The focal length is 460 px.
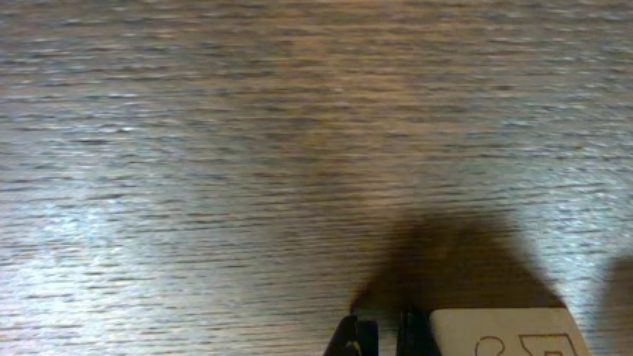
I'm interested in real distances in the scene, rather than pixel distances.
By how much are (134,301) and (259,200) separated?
39 millimetres

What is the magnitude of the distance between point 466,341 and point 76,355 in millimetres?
86

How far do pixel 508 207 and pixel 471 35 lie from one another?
0.105 feet

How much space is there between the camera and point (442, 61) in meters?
0.065

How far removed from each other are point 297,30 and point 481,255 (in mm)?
53

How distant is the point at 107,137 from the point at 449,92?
54 mm

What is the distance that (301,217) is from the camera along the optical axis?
8.2 centimetres

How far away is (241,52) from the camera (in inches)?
2.64

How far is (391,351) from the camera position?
100 mm

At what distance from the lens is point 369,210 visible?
0.081m

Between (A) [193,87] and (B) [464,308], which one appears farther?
(B) [464,308]

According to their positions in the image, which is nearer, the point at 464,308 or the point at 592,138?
the point at 592,138

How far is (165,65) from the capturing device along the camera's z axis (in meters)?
0.070

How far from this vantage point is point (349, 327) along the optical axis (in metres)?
0.086

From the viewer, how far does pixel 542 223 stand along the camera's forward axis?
7.9cm

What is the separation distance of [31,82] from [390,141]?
0.179 ft

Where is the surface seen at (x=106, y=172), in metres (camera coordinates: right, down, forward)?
(-0.035, -0.001, 0.081)

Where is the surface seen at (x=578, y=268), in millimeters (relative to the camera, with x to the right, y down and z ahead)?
(51, 18, 84)

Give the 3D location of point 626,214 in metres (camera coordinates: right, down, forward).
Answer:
(0.056, 0.007, 0.076)

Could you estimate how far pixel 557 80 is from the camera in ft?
0.213

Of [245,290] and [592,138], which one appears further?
[245,290]
